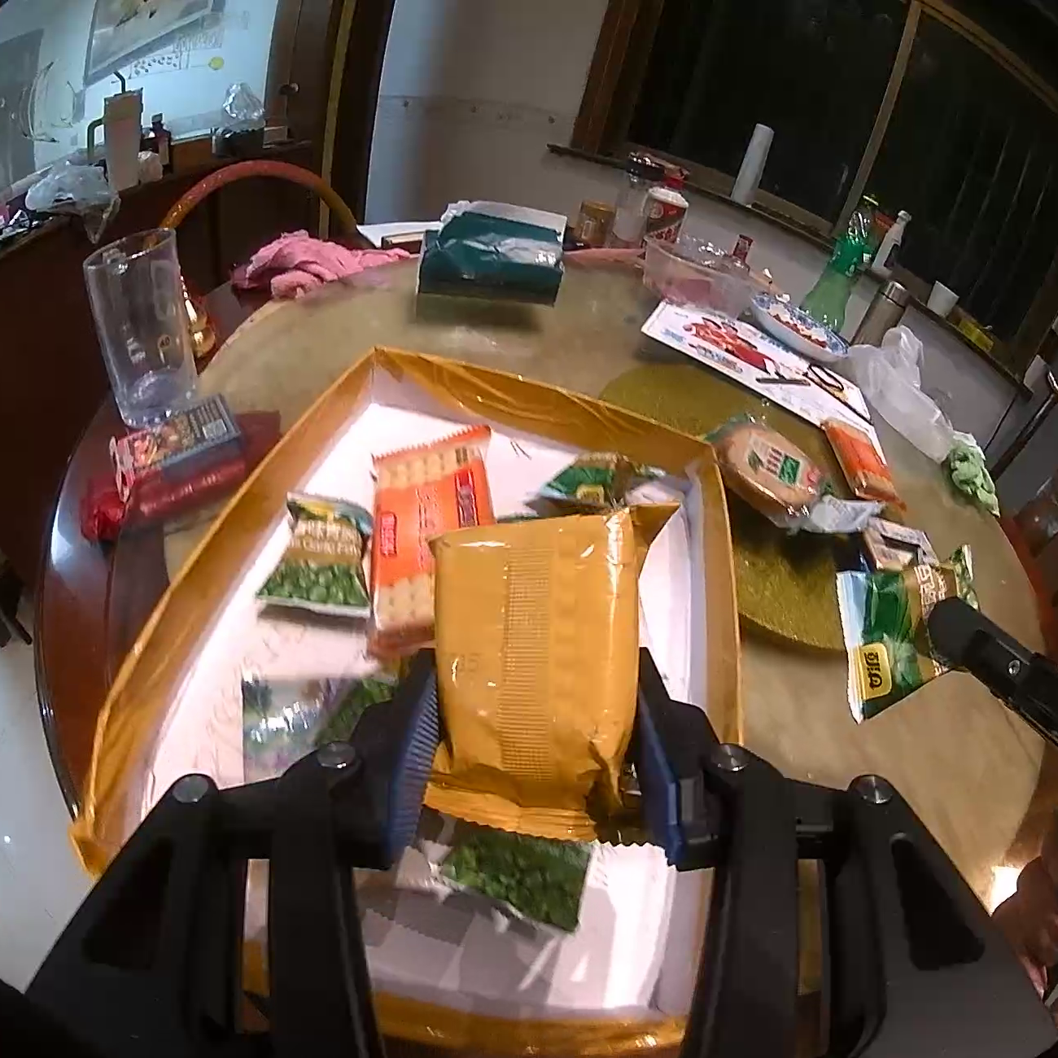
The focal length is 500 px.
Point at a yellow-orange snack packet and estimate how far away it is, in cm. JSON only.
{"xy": [537, 604], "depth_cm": 10.4}
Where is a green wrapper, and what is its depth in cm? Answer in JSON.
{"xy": [885, 608], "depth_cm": 14.0}
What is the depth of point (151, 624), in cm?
14.5
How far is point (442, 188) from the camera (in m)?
1.48
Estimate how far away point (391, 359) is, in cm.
29.0
